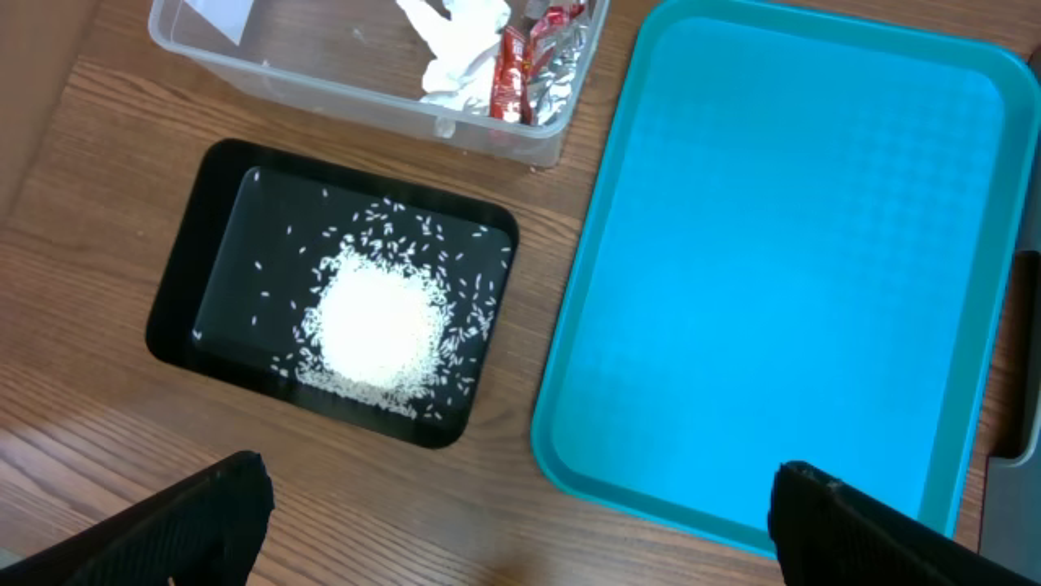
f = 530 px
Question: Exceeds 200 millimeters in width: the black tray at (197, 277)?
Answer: Yes.

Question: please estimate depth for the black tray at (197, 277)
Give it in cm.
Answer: Approx. 44.3 centimeters.

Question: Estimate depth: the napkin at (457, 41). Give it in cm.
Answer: Approx. 41.0 centimeters.

